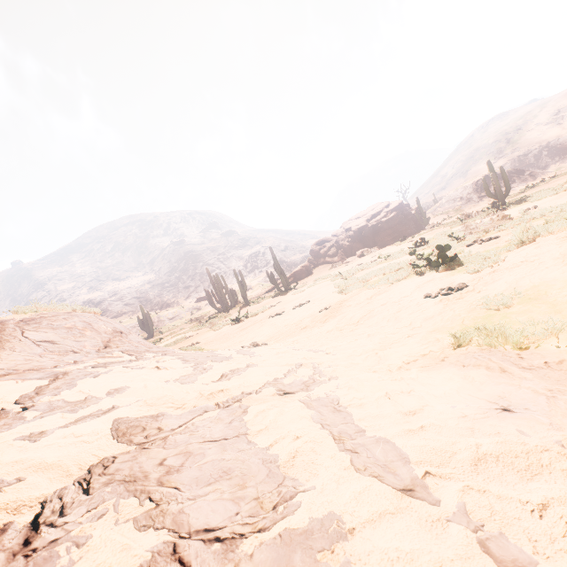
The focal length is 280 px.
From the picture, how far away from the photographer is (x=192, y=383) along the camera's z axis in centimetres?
222

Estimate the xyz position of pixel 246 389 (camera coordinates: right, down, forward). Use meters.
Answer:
(-0.27, 0.78, 2.10)

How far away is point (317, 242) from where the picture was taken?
1435 inches

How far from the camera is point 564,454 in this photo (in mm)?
1130

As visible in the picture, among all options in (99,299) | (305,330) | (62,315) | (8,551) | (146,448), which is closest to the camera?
(8,551)

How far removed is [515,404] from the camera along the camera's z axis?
154 cm

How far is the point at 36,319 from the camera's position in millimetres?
3965

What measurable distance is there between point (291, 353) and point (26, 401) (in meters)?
2.65

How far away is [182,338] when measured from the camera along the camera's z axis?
1805 cm

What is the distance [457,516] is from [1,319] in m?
5.72

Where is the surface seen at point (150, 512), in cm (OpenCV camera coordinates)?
(-42, 72, 89)

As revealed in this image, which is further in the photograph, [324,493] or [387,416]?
[387,416]

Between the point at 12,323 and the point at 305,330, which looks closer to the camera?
the point at 12,323

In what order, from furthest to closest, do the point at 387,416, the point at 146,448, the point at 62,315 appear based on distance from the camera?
the point at 62,315 → the point at 387,416 → the point at 146,448

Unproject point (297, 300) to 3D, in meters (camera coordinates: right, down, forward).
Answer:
(0.65, 0.82, 13.44)

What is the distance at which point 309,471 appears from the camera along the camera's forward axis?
1.12m

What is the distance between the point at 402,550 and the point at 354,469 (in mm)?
349

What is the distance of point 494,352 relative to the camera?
8.07 ft

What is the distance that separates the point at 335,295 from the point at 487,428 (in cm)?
880

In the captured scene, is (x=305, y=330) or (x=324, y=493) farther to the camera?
(x=305, y=330)

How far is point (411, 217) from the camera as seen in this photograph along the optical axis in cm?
3170

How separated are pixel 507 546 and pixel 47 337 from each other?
4534mm

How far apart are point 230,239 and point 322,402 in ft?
262
